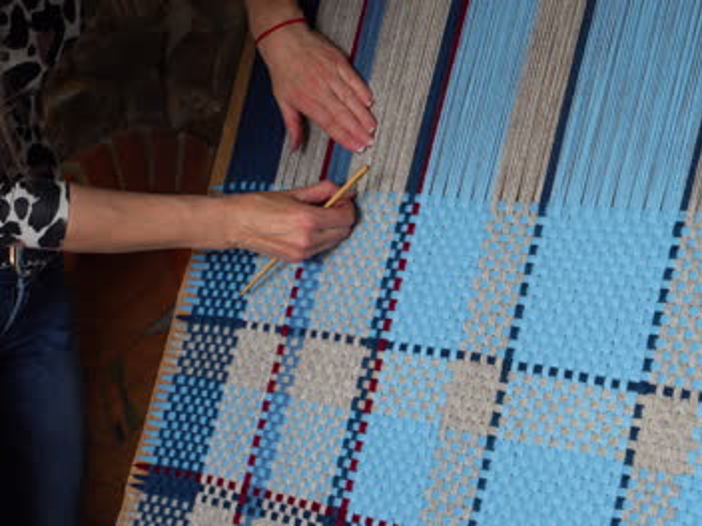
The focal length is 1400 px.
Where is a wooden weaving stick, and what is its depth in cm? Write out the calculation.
Location: (328, 204)
Edge pixels: (242, 293), (367, 166)
Span in pixels = sqrt((367 - 242)^2 + (293 - 166)^2) = 178 px
Actual span ≈ 20.0 cm
Depth = focal length * actual span / span in pixels = 1400 * 20.0 / 178 = 157.3 cm
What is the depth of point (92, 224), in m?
1.531
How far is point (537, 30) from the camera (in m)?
1.532
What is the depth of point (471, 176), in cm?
153.2
